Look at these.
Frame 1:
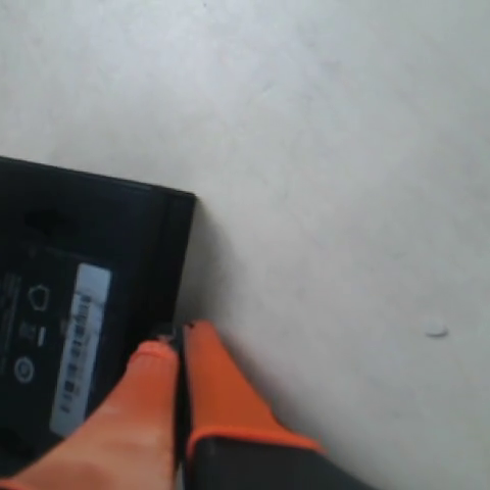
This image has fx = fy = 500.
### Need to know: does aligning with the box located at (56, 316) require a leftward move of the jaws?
Yes

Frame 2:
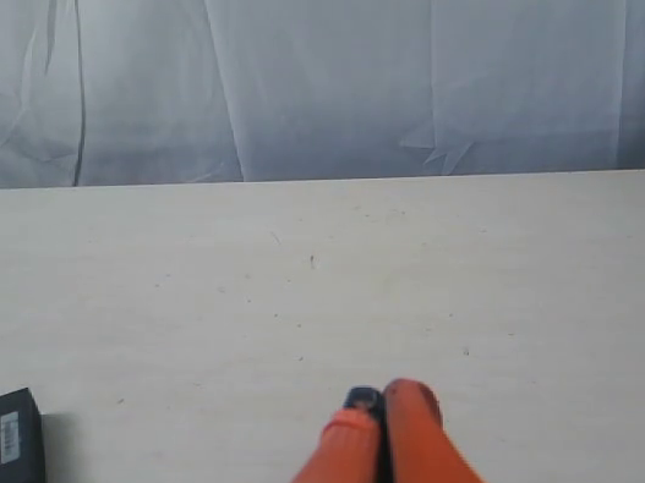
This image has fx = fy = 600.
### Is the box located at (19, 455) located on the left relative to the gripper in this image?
Yes

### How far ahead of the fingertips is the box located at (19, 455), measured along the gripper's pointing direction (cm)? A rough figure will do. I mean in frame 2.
17cm

